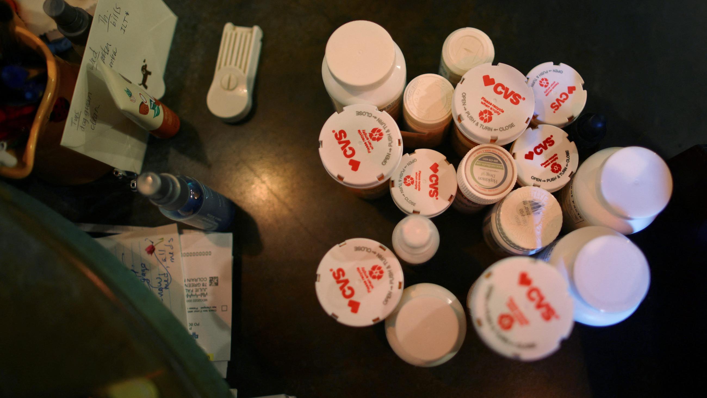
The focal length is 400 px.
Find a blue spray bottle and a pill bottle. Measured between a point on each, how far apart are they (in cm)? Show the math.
Blue spray bottle: at (187, 200), depth ≈ 30.1 cm
Pill bottle: at (617, 190), depth ≈ 26.3 cm
Difference in the image plane ≈ 29.6 cm
Depth difference = 30.1 − 26.3 = 3.8 cm
Straight-line distance = √(difference in the image plane² + depth difference²) = √(29.6² + 3.8²) = 29.8 cm
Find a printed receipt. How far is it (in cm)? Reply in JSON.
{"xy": [209, 290], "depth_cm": 34.6}
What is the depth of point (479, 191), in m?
0.293
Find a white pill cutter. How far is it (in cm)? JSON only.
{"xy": [235, 72], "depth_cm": 37.7}
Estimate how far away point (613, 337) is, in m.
0.322
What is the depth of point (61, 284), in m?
0.241
